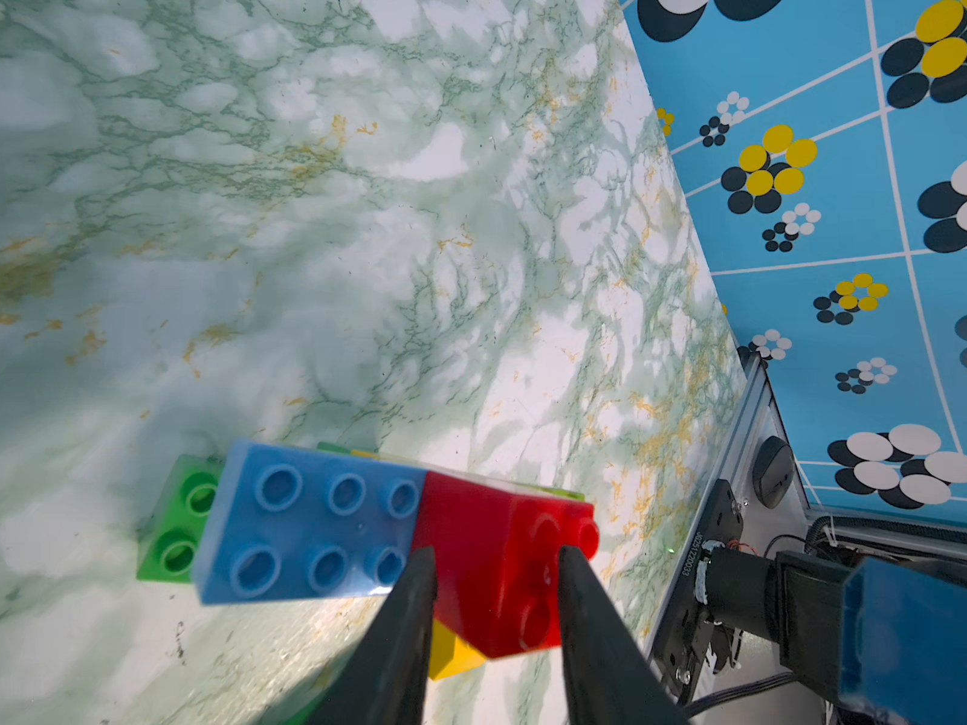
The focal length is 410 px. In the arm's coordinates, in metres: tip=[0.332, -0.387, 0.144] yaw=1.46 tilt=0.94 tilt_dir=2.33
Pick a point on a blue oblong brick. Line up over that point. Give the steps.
Blue oblong brick: pixel (310, 527)
Spot straight below the gripper: (488, 570)
Error right in the image ≈ -0.033 m
Error up in the image ≈ 0.009 m
Image right, in the arm's axes = (cos(yaw), sin(yaw)) = (cos(1.46), sin(1.46)) = (0.111, 0.994)
Image up, in the arm's axes = (-sin(yaw), cos(yaw)) = (-0.994, 0.111)
Move = error right · image right + error up · image up = -0.033 · (0.111, 0.994) + 0.009 · (-0.994, 0.111) = (-0.013, -0.032) m
Goal = tip + move = (0.332, -0.387) + (-0.013, -0.032) = (0.319, -0.419) m
Length of the move = √((-0.013)² + (-0.032)²) = 0.035 m
Lined up before moving (within 0.02 m)? 0.035 ≥ 0.02, so no
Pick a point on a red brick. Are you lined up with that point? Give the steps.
Red brick: pixel (492, 565)
Spot straight below the gripper: (488, 570)
Error right in the image ≈ -0.004 m
Error up in the image ≈ 0.003 m
Image right, in the arm's axes = (cos(yaw), sin(yaw)) = (cos(1.46), sin(1.46)) = (0.111, 0.994)
Image up, in the arm's axes = (-sin(yaw), cos(yaw)) = (-0.994, 0.111)
Move = error right · image right + error up · image up = -0.004 · (0.111, 0.994) + 0.003 · (-0.994, 0.111) = (-0.003, -0.004) m
Goal = tip + move = (0.332, -0.387) + (-0.003, -0.004) = (0.329, -0.391) m
Length of the move = √((-0.003)² + (-0.004)²) = 0.005 m
Lined up (within 0.02 m)? 0.005 < 0.02, so yes
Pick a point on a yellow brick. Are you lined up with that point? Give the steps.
Yellow brick: pixel (448, 654)
Spot straight below the gripper: (488, 570)
Error right in the image ≈ 0.063 m (measured parallel to the ground, though from here the point appears left of the landing spot)
Error up in the image ≈ -0.071 m
Image right, in the arm's axes = (cos(yaw), sin(yaw)) = (cos(1.46), sin(1.46)) = (0.111, 0.994)
Image up, in the arm's axes = (-sin(yaw), cos(yaw)) = (-0.994, 0.111)
Move = error right · image right + error up · image up = 0.063 · (0.111, 0.994) + (-0.071) · (-0.994, 0.111) = (0.078, 0.055) m
Goal = tip + move = (0.332, -0.387) + (0.078, 0.055) = (0.410, -0.332) m
Length of the move = √(0.078² + 0.055²) = 0.095 m
Lined up (within 0.02 m)? 0.095 ≥ 0.02, so no
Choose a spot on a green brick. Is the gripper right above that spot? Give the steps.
Green brick: pixel (177, 521)
Spot straight below the gripper: (488, 570)
Error right in the image ≈ -0.053 m
Error up in the image ≈ 0.003 m
Image right, in the arm's axes = (cos(yaw), sin(yaw)) = (cos(1.46), sin(1.46)) = (0.111, 0.994)
Image up, in the arm's axes = (-sin(yaw), cos(yaw)) = (-0.994, 0.111)
Move = error right · image right + error up · image up = -0.053 · (0.111, 0.994) + 0.003 · (-0.994, 0.111) = (-0.009, -0.052) m
Goal = tip + move = (0.332, -0.387) + (-0.009, -0.052) = (0.323, -0.439) m
Length of the move = √((-0.009)² + (-0.052)²) = 0.053 m
Lined up (within 0.02 m)? 0.053 ≥ 0.02, so no
